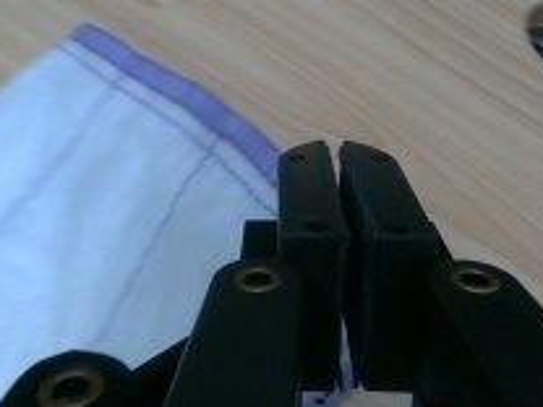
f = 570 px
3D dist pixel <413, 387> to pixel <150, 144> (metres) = 0.12
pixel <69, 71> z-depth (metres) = 0.19
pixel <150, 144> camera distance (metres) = 0.18
